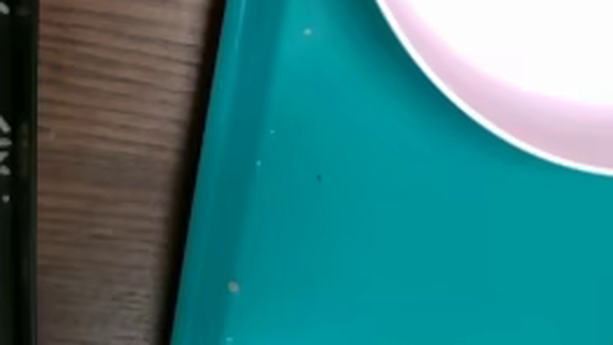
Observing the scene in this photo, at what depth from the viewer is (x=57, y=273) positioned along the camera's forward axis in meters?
0.200

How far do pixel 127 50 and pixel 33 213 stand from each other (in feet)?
0.156

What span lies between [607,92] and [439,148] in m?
0.047

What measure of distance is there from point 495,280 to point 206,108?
0.329ft

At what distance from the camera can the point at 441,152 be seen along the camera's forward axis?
0.216m

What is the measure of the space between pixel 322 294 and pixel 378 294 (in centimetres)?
1.7

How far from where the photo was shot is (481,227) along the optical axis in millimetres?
225

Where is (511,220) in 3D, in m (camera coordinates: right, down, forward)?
(0.059, 0.014, 0.226)

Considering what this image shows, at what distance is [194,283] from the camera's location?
0.662ft

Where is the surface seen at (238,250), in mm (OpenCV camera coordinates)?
(-19, 22, 208)

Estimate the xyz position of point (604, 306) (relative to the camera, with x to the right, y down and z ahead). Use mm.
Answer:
(91, 42, 241)

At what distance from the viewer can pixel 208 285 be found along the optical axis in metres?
0.206

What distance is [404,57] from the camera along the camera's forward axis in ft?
0.679

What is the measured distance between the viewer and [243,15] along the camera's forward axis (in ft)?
0.600

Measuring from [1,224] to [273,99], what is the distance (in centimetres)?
7.8

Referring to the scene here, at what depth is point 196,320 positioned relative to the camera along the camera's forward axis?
0.207 meters

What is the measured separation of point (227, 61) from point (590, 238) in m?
0.124

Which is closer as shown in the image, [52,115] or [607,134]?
[52,115]

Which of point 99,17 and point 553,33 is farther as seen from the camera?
point 553,33

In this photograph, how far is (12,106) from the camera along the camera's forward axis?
0.184 metres
